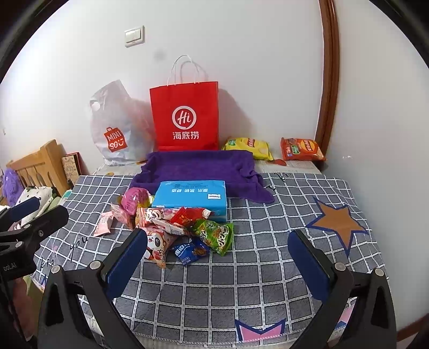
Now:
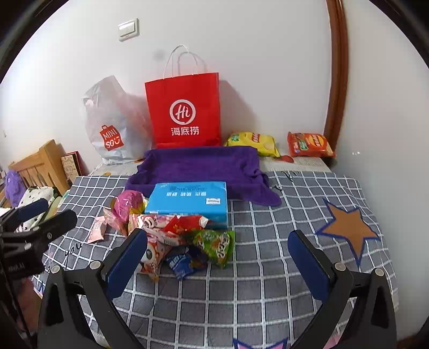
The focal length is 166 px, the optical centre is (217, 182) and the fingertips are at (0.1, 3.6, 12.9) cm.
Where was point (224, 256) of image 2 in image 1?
[225, 245]
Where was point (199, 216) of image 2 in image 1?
[202, 208]
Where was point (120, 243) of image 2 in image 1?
[124, 239]
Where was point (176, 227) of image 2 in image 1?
[182, 218]
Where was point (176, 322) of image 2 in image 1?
[182, 305]
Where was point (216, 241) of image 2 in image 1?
[217, 231]
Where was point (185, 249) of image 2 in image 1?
[189, 240]
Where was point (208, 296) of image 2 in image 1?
[210, 280]
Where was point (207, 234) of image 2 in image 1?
[210, 223]
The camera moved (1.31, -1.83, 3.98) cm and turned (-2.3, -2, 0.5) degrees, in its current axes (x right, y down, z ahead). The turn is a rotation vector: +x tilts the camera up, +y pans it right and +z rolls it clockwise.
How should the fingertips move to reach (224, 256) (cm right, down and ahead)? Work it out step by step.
Same point in image 1: (225, 245)
Lens distortion: too large to triangulate
Depth by eye ~ 25.2 cm
Right of the camera ~ 1.2 cm
Down from the camera ~ 12.2 cm
Offset = (right, down, depth) - fingertips = (1.2, 12.2, 25.2) - (0.1, 3.6, 12.9) = (1.1, 8.6, 12.3) cm
Would closing now pinch that exact spot? no
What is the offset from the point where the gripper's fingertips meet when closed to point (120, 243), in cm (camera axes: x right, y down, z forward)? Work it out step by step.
Same point in image 1: (124, 239)
Lens distortion: too large to triangulate
Depth by eye ~ 28.0 cm
Right of the camera ~ -19.9 cm
Down from the camera ~ 12.6 cm
Offset = (right, down, depth) - fingertips = (-19.9, 12.6, 28.0) - (0.1, 3.6, 12.9) = (-20.0, 9.0, 15.1) cm
Would closing now pinch that exact spot? no
